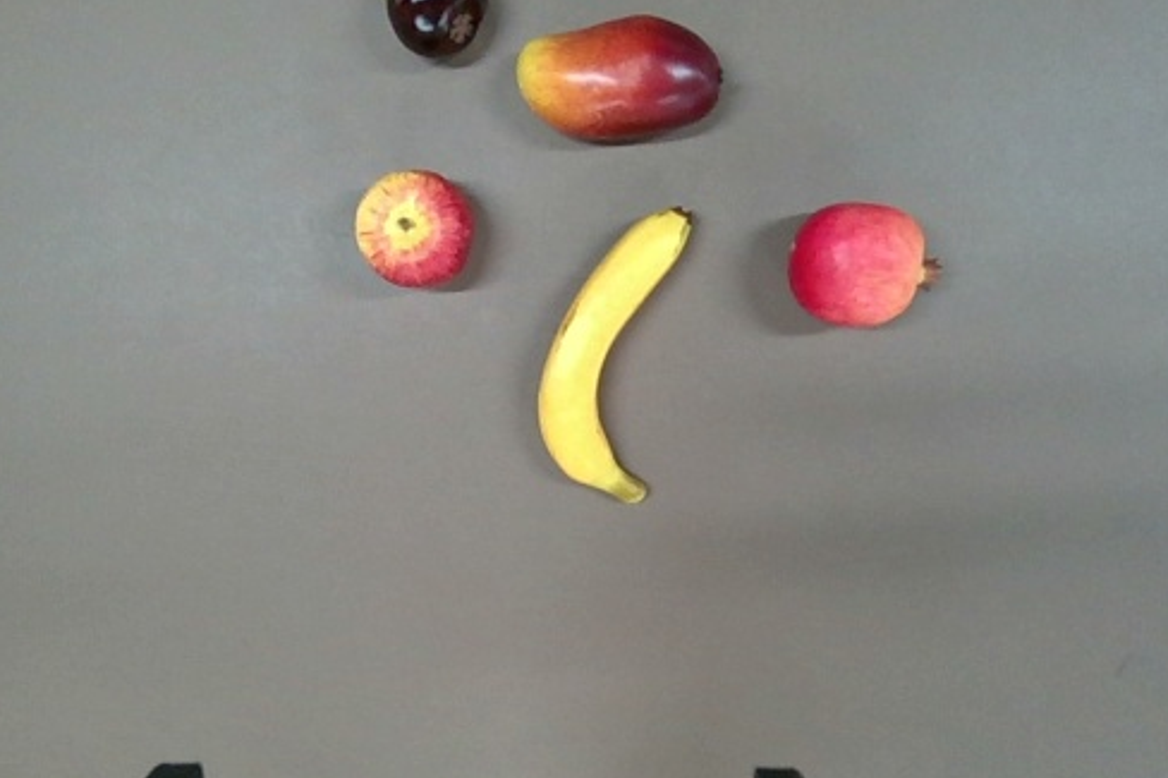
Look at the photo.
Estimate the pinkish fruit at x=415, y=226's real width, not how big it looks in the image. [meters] 0.071m
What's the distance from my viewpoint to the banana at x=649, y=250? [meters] 0.577m
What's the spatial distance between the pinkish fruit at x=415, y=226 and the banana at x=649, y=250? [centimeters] 14.5cm
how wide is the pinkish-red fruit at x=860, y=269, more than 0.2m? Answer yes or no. No
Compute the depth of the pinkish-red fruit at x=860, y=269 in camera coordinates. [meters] 0.536m
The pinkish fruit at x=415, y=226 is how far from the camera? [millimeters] 556mm
